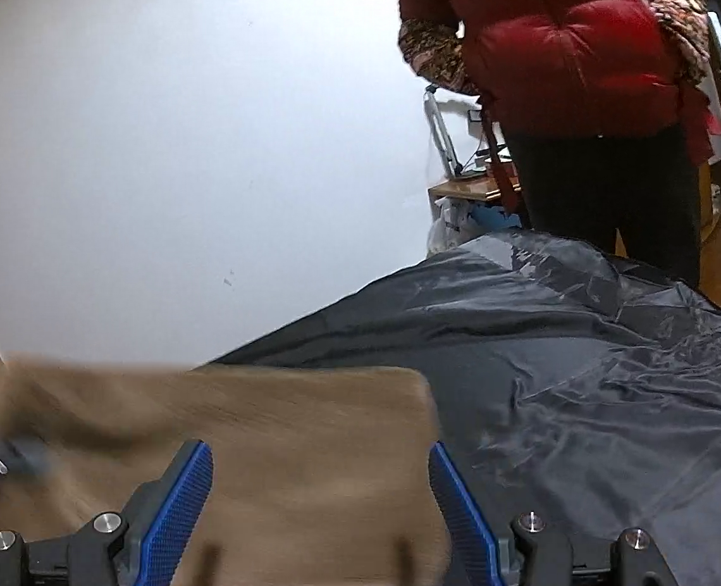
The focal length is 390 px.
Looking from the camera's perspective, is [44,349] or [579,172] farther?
[44,349]

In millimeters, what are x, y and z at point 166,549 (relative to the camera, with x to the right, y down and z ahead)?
(-43, 57, 66)

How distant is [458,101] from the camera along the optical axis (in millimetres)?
1556

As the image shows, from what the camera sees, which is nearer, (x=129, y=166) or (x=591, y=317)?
(x=591, y=317)

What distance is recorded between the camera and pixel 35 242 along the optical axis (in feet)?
4.059

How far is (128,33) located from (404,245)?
153.3 cm

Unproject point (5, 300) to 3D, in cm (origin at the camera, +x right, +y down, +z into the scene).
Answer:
(-162.3, -2.2, 124.2)

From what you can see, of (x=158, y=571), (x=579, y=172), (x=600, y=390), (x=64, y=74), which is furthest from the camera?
(x=64, y=74)

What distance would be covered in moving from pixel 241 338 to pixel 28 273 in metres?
1.054

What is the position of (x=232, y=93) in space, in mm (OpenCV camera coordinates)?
(-476, -799, 1336)

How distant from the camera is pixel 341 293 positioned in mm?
1694

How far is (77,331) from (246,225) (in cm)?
90.5

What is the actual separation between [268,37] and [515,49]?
124.8 centimetres

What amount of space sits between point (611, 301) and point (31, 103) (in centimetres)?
195.6

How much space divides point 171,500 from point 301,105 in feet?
5.171

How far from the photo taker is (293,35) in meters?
1.325

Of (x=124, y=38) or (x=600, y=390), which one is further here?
(x=124, y=38)

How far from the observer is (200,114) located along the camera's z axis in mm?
1323

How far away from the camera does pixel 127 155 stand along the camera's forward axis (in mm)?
1281

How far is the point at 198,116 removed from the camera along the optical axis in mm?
1325

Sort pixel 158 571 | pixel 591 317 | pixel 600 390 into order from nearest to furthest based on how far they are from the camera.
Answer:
pixel 158 571 < pixel 600 390 < pixel 591 317

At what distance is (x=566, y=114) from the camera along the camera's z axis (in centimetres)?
44.8

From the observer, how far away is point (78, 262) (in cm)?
132.3
